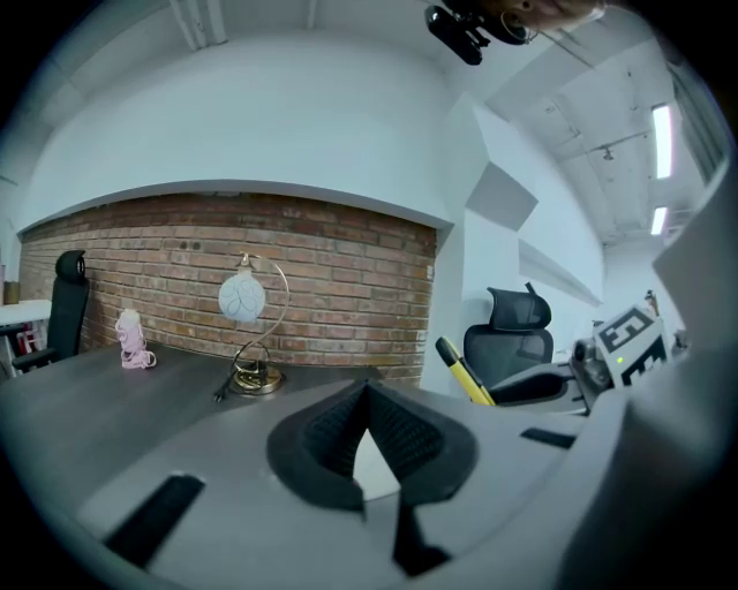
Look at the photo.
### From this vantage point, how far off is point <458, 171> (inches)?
25.1 inches

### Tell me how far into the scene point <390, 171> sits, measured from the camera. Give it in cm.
59.6 centimeters

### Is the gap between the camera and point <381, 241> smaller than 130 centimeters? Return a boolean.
true

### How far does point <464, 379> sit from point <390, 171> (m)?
0.723 meters

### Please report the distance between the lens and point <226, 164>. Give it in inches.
16.8 inches

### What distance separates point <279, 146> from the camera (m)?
0.478 meters

